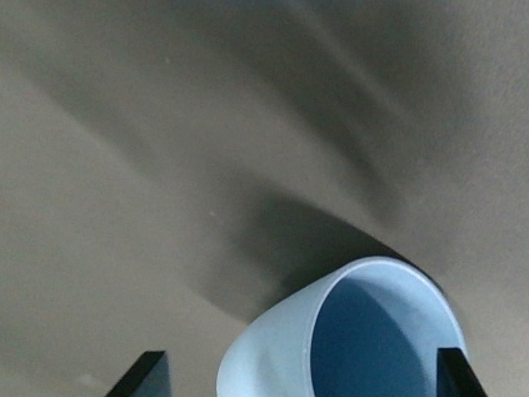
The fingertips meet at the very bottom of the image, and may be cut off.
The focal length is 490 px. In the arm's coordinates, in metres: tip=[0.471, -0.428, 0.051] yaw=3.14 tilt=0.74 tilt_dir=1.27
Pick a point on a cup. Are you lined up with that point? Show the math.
Cup: pixel (327, 382)
Where the gripper would land if it went straight down: (304, 383)
Error right in the picture: about -0.003 m
Error up in the picture: about -0.063 m
Picture right, in the arm's axes = (cos(yaw), sin(yaw)) = (cos(3.14), sin(3.14)) = (-1.000, 0.002)
Picture up, in the arm's axes = (-sin(yaw), cos(yaw)) = (-0.002, -1.000)
Move = error right * picture right + error up * picture up = -0.003 * (-1.000, 0.002) + (-0.063) * (-0.002, -1.000) = (0.003, 0.063) m
Goal = tip + move = (0.471, -0.428) + (0.003, 0.063) = (0.474, -0.365) m
Distance to move = sqrt(0.003^2 + 0.063^2) = 0.063 m
Lined up (within 0.02 m)? 0.063 >= 0.02, so no
